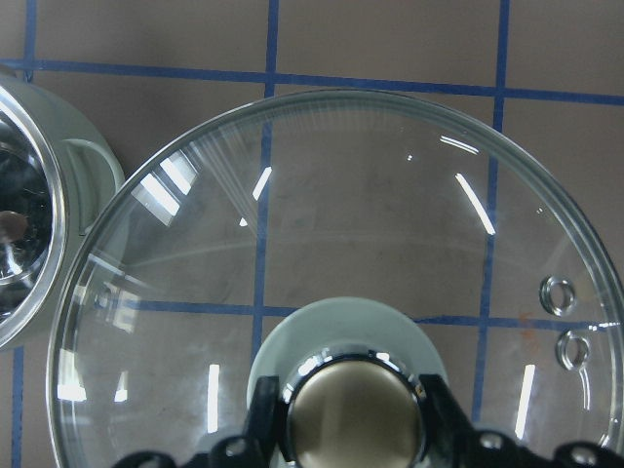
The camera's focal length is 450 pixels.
Input: Tell me the distance from the viewpoint to the point at x=2, y=246.
Output: approx. 40.3 cm
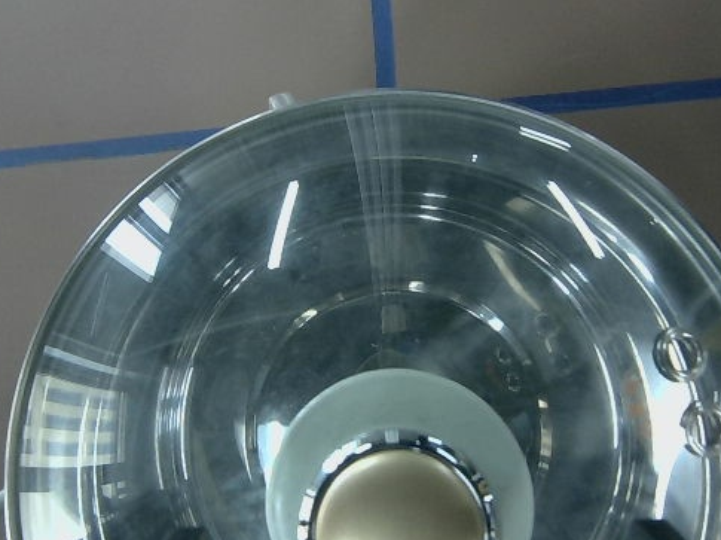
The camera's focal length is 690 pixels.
Input: Tell me the distance from the viewpoint to the point at x=64, y=8.
Output: approx. 36.8 cm
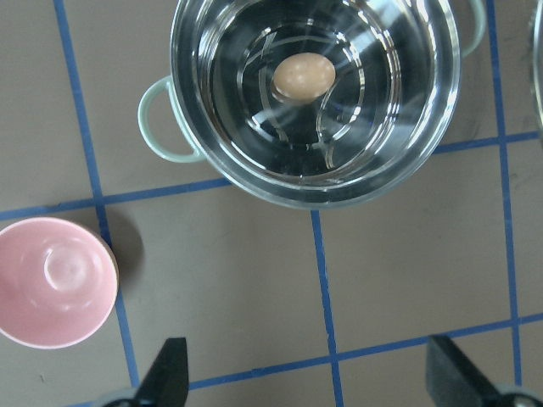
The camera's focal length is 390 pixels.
Input: Tell me the distance from the viewpoint to the point at x=87, y=19.
Output: approx. 41.6 cm
